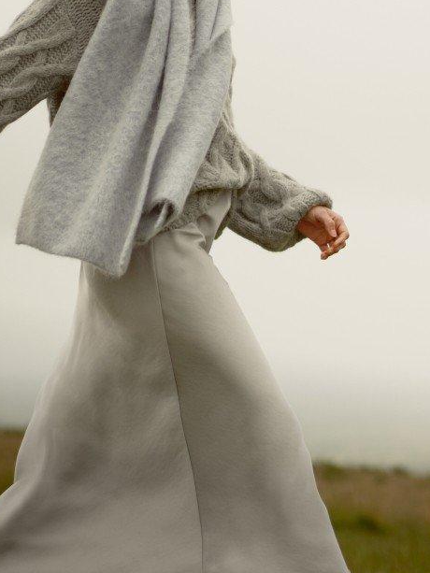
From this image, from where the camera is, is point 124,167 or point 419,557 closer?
point 124,167

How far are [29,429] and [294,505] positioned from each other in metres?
0.78

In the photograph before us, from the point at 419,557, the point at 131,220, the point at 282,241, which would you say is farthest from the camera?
the point at 419,557

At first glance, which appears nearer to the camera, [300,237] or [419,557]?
[300,237]

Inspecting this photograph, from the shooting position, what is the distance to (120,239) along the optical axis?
2.89m

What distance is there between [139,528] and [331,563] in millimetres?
529

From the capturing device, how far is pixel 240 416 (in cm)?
296

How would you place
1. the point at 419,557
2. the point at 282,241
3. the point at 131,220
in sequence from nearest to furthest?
the point at 131,220, the point at 282,241, the point at 419,557

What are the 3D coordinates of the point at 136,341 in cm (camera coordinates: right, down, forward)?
(-21, 15, 300)

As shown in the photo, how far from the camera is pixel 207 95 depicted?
3071mm

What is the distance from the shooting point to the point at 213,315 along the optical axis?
117 inches

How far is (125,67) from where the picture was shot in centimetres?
309

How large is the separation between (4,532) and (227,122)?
135 cm

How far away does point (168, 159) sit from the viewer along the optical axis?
9.67ft

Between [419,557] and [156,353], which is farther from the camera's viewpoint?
[419,557]

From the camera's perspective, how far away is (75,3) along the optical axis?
3.09 m

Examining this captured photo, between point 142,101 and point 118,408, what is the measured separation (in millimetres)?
843

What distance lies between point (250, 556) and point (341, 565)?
0.24 m

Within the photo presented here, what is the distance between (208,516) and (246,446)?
0.22m

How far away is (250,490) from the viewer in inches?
117

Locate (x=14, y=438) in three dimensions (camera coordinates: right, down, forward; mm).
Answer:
(-2801, 2127, 15416)

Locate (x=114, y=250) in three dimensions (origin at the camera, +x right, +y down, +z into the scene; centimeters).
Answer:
(-26, -10, 288)

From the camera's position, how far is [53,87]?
313cm
